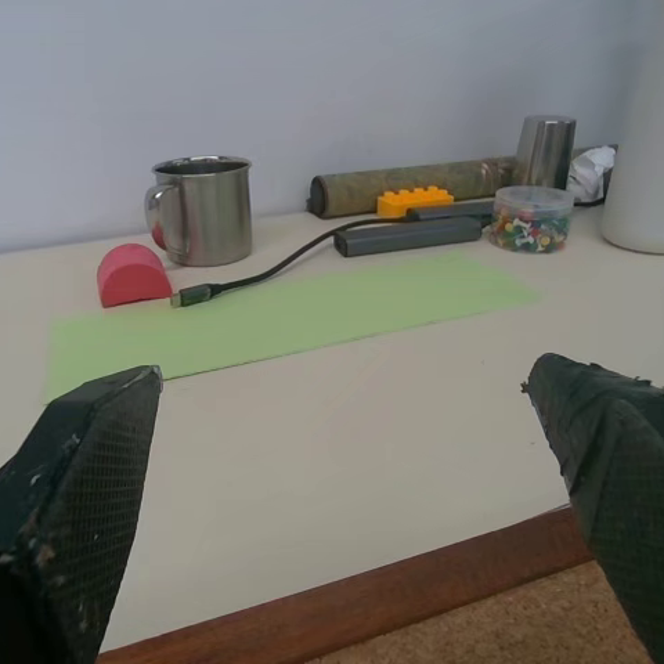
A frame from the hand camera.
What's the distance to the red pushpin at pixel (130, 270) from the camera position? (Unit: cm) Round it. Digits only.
38

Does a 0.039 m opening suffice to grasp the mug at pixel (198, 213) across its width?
no

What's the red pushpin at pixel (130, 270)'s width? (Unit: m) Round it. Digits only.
0.05

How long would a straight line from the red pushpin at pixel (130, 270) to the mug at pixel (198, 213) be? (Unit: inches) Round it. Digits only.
3

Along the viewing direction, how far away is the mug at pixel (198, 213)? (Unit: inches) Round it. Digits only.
17

